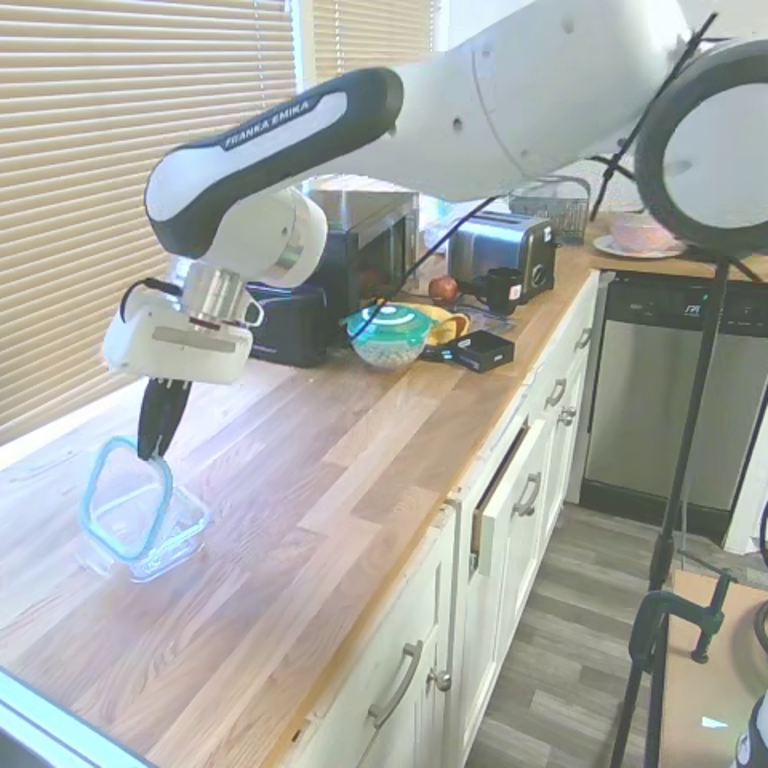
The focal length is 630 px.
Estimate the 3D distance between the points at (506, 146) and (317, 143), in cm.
13.1
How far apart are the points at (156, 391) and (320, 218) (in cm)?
25.7
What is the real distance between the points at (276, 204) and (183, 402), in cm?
26.4
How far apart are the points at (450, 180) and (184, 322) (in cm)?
32.3
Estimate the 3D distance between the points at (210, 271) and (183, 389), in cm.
14.2
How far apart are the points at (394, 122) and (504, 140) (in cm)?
7.5
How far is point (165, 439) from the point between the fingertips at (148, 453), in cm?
2.6
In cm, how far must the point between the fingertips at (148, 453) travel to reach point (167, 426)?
4.0
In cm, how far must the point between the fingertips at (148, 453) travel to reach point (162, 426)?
4.0
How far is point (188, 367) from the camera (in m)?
0.693
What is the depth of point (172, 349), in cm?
66.2
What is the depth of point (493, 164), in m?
0.439
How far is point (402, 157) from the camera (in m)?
0.449
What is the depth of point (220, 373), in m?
0.744
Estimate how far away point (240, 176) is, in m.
0.491
